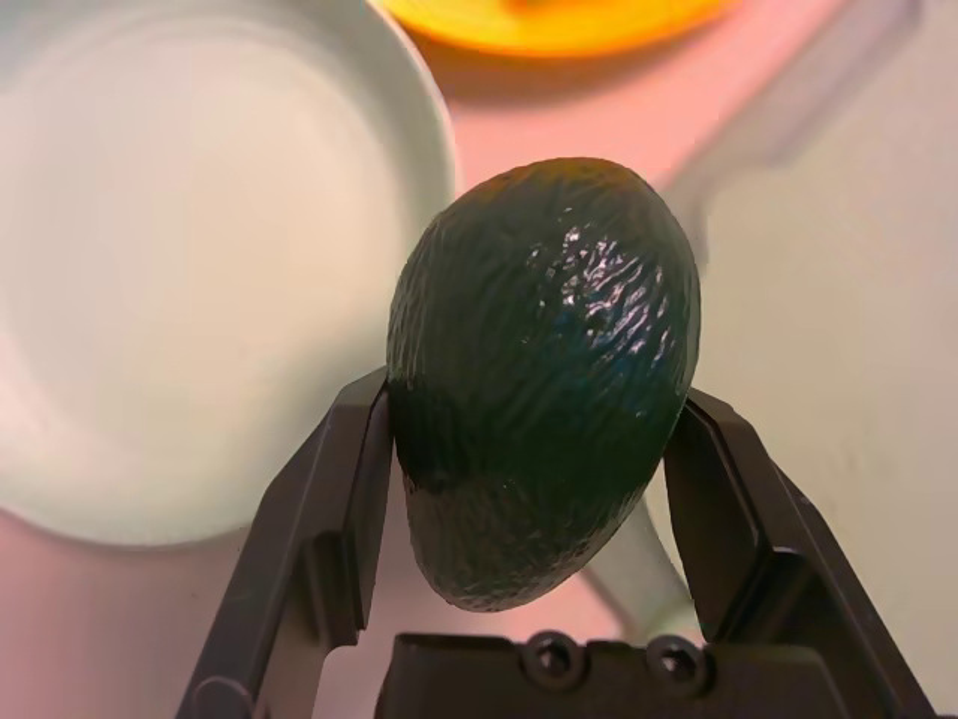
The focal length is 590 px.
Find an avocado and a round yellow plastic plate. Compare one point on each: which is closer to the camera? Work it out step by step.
Avocado: at (544, 351), depth ≈ 9.2 cm
Round yellow plastic plate: at (533, 29), depth ≈ 19.6 cm
Comparison: 9.2 < 19.6
Closer: avocado
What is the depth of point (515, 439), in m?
0.097
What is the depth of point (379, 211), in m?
0.205
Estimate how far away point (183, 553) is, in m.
0.197
